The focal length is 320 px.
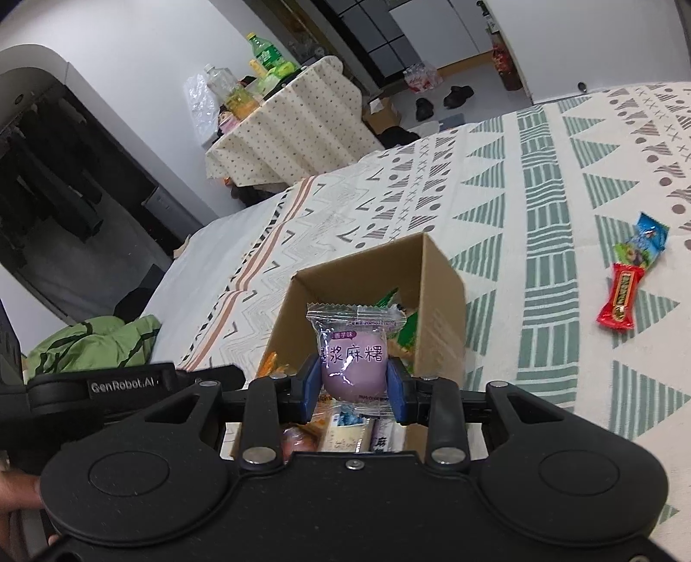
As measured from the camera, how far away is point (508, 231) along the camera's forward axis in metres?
0.34

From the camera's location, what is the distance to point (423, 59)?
2.15 meters

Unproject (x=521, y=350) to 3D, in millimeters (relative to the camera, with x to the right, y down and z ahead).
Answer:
(142, 57, 244)

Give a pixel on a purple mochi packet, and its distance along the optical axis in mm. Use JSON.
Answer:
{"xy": [352, 355], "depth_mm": 129}

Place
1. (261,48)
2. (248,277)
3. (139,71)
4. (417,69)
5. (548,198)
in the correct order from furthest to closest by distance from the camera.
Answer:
(417,69) > (139,71) > (261,48) > (248,277) > (548,198)

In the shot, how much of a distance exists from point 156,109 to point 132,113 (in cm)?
14.8

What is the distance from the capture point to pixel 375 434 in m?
0.22

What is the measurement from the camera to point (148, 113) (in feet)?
4.33

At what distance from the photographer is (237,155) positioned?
3.045 ft

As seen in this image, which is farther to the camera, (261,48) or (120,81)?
(120,81)

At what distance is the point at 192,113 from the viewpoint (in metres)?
1.53

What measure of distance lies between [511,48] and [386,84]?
2234 mm

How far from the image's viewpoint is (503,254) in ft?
1.06

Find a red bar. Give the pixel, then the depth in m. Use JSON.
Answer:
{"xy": [620, 298], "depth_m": 0.195}

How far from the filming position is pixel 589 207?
279mm

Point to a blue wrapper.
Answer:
(650, 235)

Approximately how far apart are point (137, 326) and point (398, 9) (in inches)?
105.27

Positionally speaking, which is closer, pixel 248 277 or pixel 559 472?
pixel 559 472

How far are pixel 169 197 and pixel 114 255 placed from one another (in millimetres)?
887

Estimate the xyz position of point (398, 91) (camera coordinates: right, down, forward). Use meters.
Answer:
(0.404, -1.753, 2.540)
